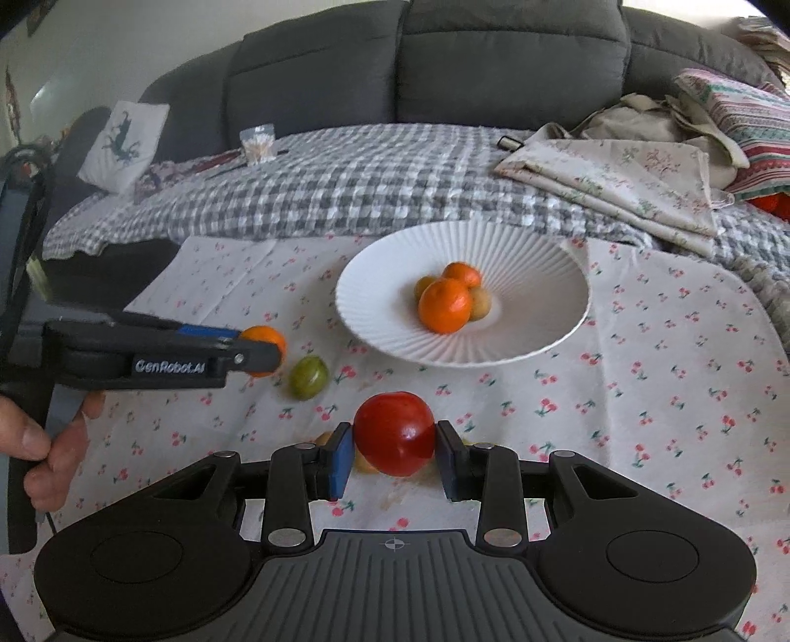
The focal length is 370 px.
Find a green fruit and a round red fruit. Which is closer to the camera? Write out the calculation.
Green fruit: at (308, 378), depth ≈ 26.2 cm
Round red fruit: at (393, 430), depth ≈ 12.8 cm
Depths: 12.8 < 26.2
Closer: round red fruit
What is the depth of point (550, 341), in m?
0.23
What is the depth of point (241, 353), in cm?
16.8
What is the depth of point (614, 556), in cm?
4.6
